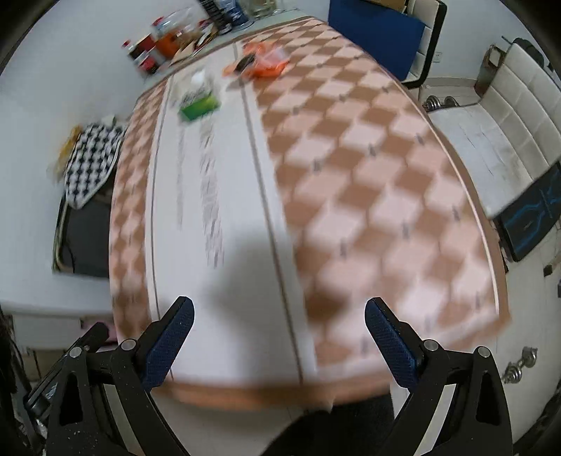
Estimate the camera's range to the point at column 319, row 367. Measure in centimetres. 21.7 centimetres
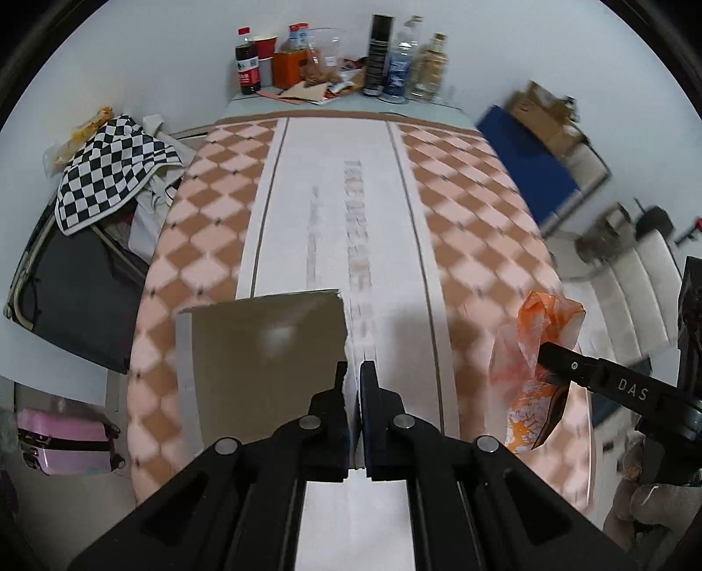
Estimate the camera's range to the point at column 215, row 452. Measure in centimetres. 6.4 centimetres
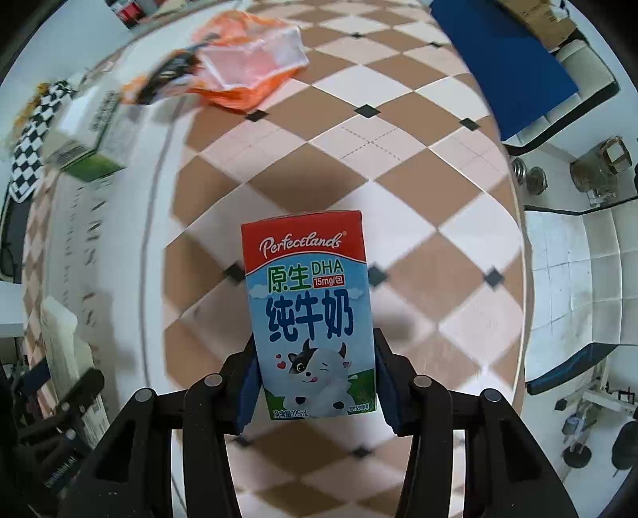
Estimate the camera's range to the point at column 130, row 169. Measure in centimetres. 19.7 centimetres
